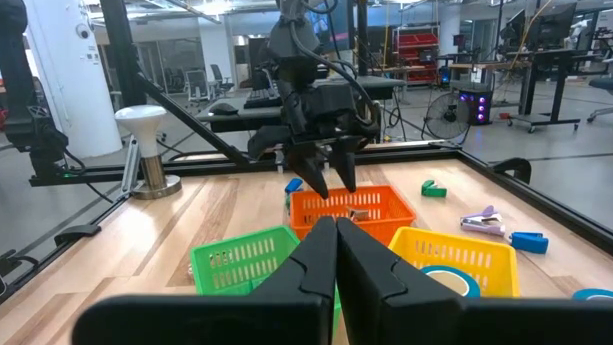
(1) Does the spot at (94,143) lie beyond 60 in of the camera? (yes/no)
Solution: yes
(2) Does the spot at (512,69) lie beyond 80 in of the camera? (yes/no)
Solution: yes
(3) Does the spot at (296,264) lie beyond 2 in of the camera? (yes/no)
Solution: yes
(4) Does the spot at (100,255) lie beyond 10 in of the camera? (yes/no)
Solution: yes
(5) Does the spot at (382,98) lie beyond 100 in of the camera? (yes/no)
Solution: no
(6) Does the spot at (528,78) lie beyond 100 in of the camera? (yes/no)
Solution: yes
